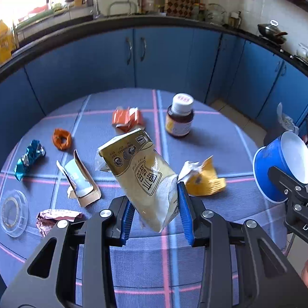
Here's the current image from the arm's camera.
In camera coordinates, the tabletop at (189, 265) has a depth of 14 centimeters.
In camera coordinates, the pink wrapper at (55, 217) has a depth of 14 centimeters.
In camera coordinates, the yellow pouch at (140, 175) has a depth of 10 centimeters.
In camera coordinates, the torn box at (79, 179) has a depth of 20 centimeters.
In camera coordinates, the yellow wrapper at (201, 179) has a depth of 19 centimeters.
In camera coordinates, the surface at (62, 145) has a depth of 22 centimeters.
